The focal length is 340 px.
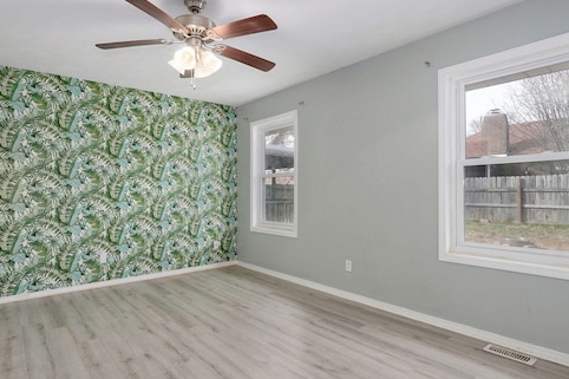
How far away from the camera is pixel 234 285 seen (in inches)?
169

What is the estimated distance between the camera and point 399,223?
3.30m

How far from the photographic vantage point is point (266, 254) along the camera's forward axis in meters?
4.92

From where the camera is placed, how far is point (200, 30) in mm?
2357

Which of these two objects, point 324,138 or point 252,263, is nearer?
point 324,138

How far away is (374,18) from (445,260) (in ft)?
6.79

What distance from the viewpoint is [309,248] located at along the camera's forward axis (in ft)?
13.9

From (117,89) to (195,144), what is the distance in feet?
4.04

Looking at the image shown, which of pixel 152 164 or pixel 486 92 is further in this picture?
pixel 152 164

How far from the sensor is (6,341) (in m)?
2.68

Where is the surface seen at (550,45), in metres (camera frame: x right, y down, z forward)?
(1.83, -0.99, 2.43)

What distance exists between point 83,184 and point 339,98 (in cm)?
319

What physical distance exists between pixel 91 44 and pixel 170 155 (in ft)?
6.20

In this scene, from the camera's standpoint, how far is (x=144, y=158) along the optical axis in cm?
457

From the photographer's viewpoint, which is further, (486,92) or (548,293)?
(486,92)

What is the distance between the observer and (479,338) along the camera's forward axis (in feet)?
8.94

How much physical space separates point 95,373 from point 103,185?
2608 mm

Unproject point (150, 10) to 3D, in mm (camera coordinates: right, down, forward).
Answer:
(-762, -1018, 1952)

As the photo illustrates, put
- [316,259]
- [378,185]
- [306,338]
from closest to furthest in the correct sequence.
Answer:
1. [306,338]
2. [378,185]
3. [316,259]

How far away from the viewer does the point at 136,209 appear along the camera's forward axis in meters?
4.51

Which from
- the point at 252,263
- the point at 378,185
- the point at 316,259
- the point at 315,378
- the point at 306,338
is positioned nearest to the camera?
the point at 315,378

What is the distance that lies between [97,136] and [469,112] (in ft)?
13.3

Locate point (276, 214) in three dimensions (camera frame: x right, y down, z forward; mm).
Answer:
(-115, 363, 5023)
